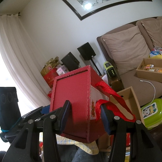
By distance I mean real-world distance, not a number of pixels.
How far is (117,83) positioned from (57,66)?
851 millimetres

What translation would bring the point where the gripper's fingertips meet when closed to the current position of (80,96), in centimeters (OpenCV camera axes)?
(-0.8, -1.5, -1.2)

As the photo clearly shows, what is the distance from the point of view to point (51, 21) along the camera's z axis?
0.939 m

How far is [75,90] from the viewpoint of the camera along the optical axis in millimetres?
129

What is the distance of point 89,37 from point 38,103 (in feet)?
3.837

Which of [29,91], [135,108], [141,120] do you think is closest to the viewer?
[141,120]

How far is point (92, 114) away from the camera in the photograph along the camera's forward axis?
0.101m

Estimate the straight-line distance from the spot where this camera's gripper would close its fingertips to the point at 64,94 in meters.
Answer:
0.042

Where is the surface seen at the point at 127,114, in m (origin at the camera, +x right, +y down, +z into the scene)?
(0.313, 0.226, 0.415)

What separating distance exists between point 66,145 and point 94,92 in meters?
0.379

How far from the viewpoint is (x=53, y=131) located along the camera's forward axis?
0.060m

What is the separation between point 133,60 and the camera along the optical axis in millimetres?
688

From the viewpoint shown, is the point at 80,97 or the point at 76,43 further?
the point at 76,43

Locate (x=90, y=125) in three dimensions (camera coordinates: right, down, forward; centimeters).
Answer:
(1.3, 5.9, 9.0)

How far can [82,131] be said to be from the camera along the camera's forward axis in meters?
0.089

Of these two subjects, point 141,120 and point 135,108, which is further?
point 135,108

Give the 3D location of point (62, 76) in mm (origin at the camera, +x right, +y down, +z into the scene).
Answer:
(-39, -10, 161)

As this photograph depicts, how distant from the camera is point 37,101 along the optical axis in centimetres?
80.8

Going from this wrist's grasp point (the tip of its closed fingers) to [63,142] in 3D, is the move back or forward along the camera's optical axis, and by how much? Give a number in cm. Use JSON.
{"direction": "forward", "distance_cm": 16.6}

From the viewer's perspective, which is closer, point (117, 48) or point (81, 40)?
point (117, 48)

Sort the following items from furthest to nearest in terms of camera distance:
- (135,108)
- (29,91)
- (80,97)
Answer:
(29,91) > (135,108) > (80,97)

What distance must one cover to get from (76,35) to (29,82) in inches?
37.62

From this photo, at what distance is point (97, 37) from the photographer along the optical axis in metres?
1.015

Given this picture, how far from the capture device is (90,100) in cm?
10.4

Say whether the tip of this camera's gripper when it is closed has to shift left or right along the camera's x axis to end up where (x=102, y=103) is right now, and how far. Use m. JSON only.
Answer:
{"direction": "right", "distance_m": 0.026}

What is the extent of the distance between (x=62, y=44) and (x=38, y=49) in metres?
0.461

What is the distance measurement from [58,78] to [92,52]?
3.126ft
